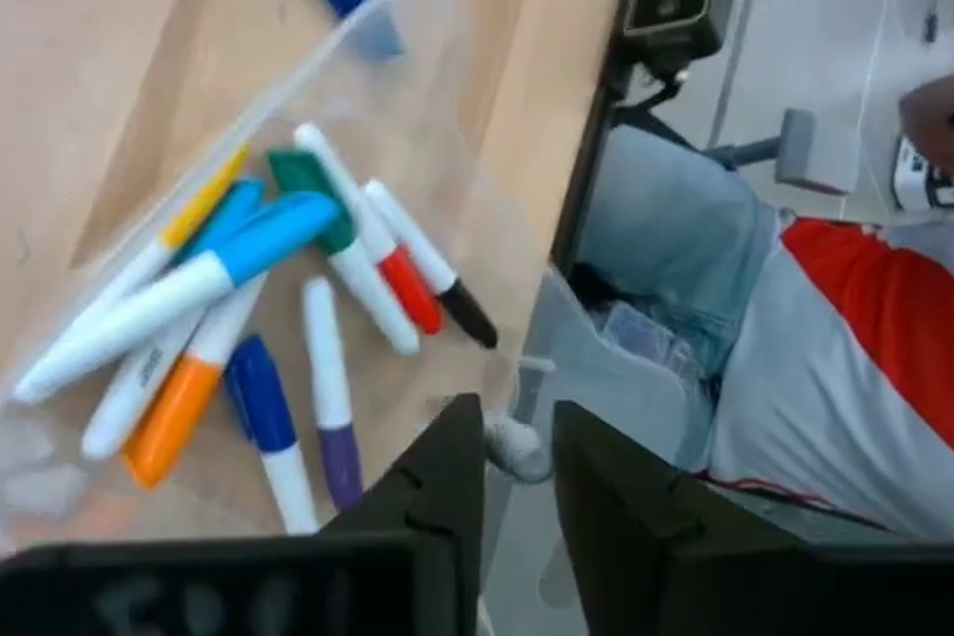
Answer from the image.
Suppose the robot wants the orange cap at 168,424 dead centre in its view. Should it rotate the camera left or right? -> left
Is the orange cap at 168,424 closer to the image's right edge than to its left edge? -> no
